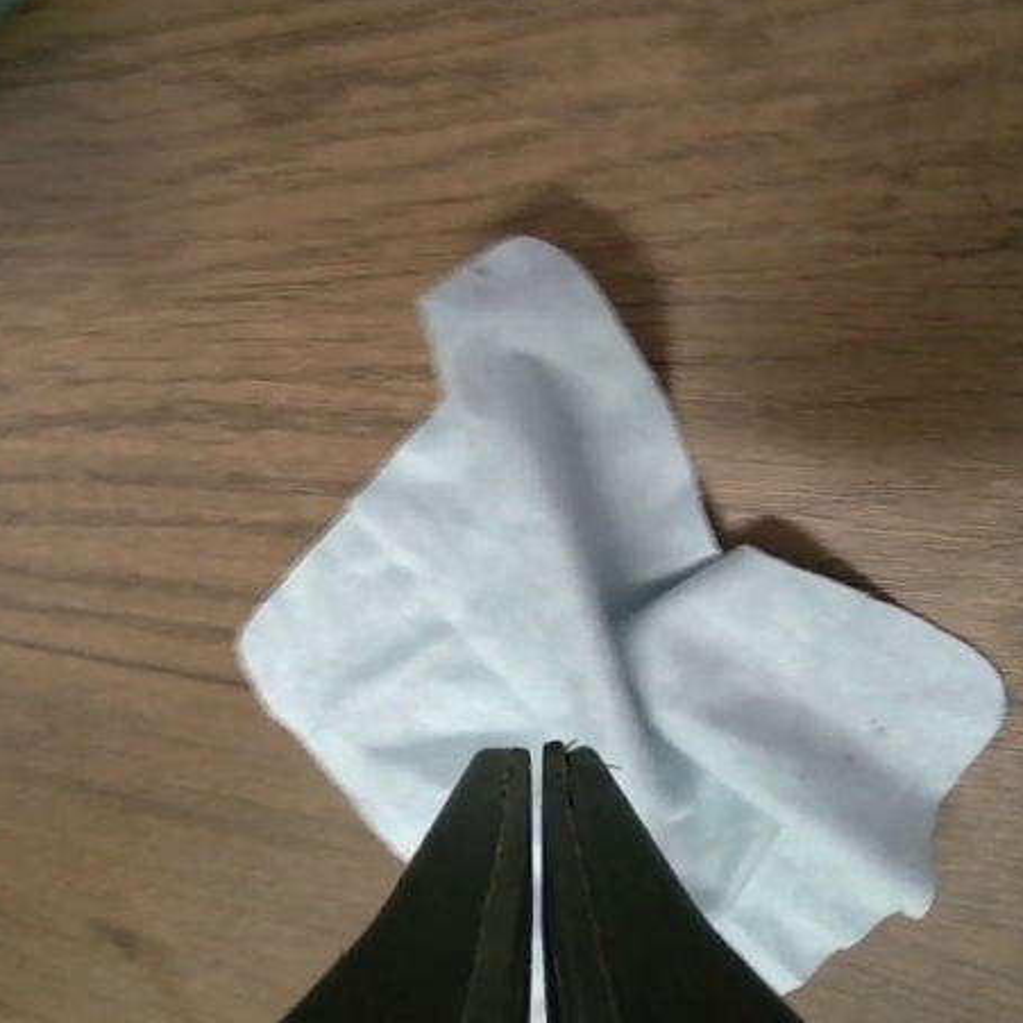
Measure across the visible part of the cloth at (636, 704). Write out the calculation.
Real span ≈ 11.3 cm
Endpoints: (387, 463), (868, 928)
Span in pixels = √((868 − 387)² + (928 − 463)²) = 669 px
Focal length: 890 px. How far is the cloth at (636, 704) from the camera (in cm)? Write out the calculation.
Depth = focal length × real span ÷ span in pixels = 890 × 11.3 ÷ 669 = 15.0 cm
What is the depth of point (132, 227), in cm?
16.8
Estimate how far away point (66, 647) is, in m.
0.214
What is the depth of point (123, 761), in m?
0.218
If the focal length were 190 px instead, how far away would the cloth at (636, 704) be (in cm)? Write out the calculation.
Depth = focal length × real span ÷ span in pixels = 190 × 11.3 ÷ 669 = 3.2 cm
